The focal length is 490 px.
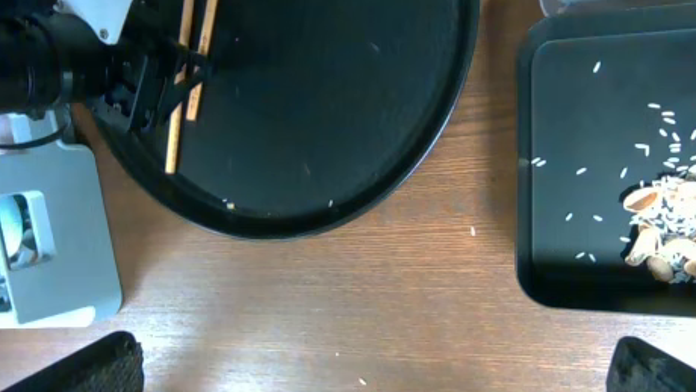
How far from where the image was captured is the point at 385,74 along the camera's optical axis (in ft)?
1.225

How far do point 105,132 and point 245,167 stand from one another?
149 mm

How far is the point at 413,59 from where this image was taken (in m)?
0.364

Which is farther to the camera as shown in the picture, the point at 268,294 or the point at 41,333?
the point at 41,333

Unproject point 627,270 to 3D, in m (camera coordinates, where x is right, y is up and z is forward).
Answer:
(0.197, -0.052, 0.336)

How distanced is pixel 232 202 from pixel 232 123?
0.228 ft

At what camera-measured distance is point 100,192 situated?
49.6 cm

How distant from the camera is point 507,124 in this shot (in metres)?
0.351

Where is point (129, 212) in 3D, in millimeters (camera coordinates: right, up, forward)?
(-213, -16, 490)

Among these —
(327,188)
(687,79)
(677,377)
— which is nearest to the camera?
(677,377)

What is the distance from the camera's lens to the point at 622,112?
0.322 metres

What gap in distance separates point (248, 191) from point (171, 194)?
0.081 metres

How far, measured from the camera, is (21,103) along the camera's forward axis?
291 millimetres

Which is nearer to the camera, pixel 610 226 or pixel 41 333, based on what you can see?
pixel 610 226

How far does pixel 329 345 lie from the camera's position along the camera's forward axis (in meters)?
0.431

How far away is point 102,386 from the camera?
0.277 ft

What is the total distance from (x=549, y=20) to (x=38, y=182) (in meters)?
0.438

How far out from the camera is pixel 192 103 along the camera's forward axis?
1.438ft

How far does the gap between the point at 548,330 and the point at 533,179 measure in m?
0.115

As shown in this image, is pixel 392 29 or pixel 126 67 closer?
pixel 126 67

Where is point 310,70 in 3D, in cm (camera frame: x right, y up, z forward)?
(-2.9, 10.2, 39.6)

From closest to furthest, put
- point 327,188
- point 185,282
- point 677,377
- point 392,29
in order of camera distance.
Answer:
point 677,377, point 392,29, point 327,188, point 185,282
